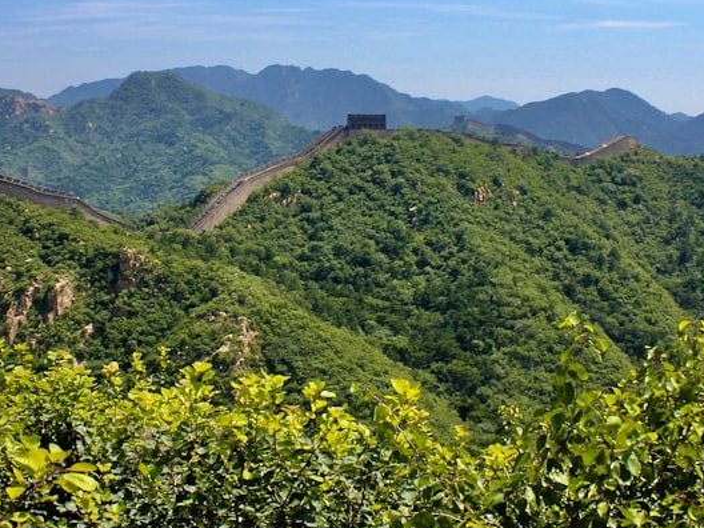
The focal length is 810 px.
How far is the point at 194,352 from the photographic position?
32175 mm

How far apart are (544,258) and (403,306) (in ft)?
42.7

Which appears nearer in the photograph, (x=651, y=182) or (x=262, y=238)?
(x=262, y=238)

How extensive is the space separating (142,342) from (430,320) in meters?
18.3

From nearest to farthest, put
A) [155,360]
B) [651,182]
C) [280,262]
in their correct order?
[155,360]
[280,262]
[651,182]

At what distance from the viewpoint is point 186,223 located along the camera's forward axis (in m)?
56.2

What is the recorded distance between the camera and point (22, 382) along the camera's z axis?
10.9 m

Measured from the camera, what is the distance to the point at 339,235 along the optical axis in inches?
2156

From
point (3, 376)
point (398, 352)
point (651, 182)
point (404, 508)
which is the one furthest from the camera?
point (651, 182)

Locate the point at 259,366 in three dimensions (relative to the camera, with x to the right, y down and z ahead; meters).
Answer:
(-3.66, 3.96, 31.80)

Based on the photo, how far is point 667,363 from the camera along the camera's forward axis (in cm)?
568

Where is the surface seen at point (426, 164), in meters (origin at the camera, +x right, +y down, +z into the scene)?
(5.69, -7.76, 62.85)

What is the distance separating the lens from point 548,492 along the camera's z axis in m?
4.92

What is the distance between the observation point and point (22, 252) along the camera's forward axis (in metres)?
38.7

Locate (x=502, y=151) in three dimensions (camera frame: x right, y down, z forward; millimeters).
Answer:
(12625, -9607, 68929)

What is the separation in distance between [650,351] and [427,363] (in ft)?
118

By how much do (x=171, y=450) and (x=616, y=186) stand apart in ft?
230

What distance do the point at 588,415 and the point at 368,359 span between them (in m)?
31.3

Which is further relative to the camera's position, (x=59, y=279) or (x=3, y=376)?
(x=59, y=279)

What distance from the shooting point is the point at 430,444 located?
562cm

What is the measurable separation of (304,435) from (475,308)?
38.1 m

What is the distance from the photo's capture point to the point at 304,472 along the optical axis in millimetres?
7818

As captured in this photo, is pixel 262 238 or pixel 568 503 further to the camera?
pixel 262 238
